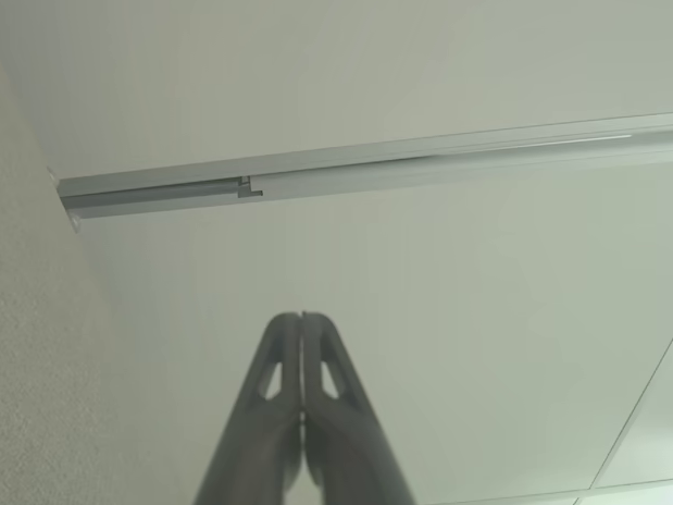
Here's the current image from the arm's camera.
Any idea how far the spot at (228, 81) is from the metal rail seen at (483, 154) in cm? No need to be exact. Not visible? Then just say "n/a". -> Approx. 35 cm.
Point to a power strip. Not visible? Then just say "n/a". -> n/a
